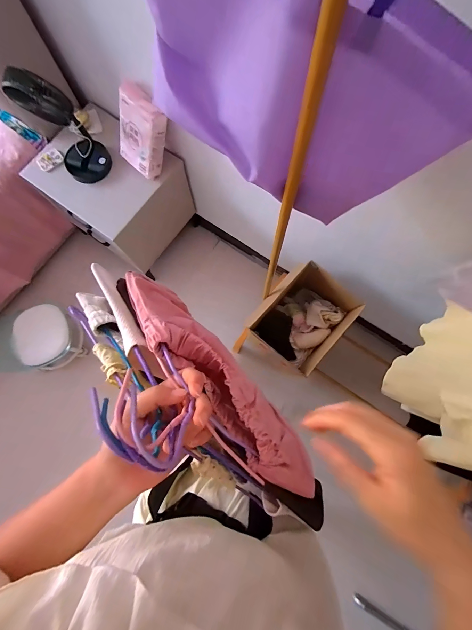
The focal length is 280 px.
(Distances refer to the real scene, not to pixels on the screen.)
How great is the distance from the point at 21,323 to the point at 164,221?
75.8 cm

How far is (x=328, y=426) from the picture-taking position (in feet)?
0.735

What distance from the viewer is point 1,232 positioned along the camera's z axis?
3.695ft

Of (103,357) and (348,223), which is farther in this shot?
(348,223)

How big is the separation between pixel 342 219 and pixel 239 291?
0.843 m

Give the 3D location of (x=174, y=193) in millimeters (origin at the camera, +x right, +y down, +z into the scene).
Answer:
(-245, -484, 1093)

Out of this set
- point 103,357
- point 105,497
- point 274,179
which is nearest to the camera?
point 105,497

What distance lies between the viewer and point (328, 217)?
53.9cm

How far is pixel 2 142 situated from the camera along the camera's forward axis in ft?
3.468

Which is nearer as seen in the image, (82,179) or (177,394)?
(177,394)

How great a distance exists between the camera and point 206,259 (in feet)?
5.038

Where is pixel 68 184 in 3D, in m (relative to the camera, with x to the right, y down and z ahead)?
(-0.615, -0.478, 1.013)

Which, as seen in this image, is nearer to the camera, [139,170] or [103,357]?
[103,357]

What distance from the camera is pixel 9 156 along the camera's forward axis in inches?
40.86

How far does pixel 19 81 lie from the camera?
0.706 m

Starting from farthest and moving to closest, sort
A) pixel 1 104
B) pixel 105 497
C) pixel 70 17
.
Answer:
pixel 1 104, pixel 70 17, pixel 105 497

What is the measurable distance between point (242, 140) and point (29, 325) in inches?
49.59

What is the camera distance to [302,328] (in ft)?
3.480

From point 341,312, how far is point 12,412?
1.628 meters

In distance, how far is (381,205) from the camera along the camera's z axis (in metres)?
0.779

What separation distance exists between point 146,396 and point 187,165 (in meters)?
1.199

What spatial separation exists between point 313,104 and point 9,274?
1.455 m

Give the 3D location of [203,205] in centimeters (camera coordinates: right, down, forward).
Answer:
(-15.8, -54.0, 135.7)
